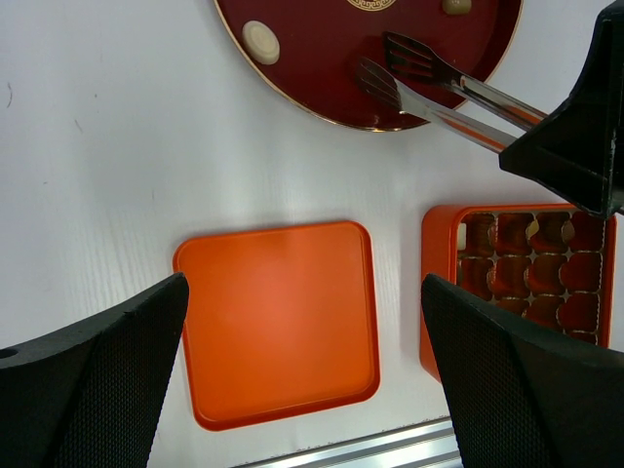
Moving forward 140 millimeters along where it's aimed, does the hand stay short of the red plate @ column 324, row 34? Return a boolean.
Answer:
True
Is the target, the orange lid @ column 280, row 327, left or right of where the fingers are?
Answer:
left
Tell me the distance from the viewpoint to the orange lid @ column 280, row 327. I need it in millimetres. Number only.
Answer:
371
